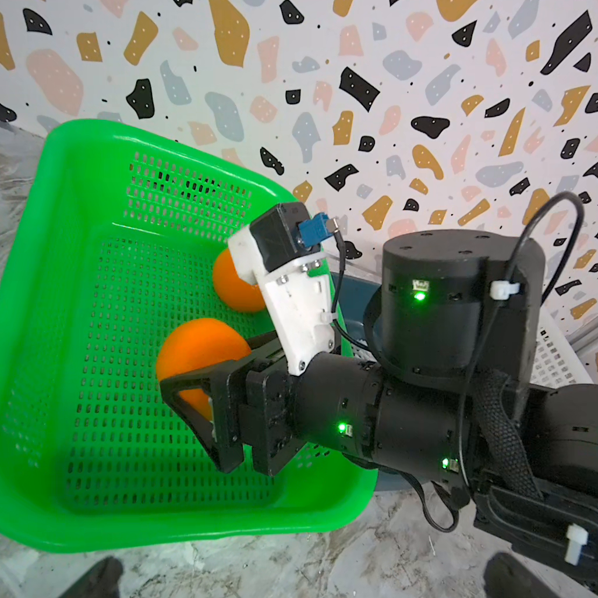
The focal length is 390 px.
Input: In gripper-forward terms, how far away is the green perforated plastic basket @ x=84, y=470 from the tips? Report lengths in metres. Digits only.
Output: 0.16
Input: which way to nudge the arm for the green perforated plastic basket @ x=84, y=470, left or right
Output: left
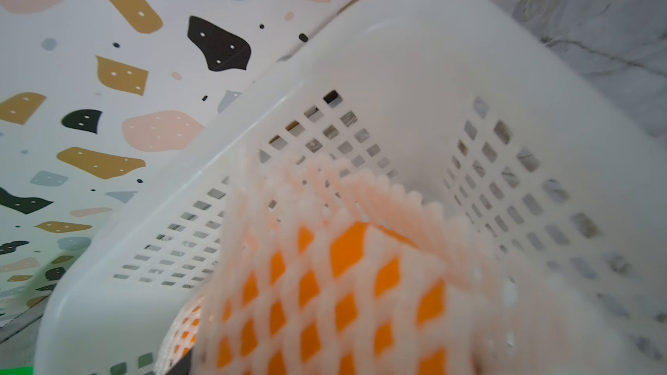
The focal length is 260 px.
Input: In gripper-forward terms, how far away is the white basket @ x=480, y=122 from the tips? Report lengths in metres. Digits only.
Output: 0.03
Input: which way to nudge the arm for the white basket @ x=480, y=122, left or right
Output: right
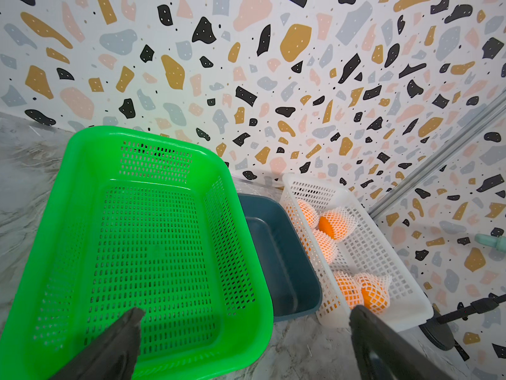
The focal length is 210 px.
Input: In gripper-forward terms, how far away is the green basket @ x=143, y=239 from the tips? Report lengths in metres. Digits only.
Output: 0.23
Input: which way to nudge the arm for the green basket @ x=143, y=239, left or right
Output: left
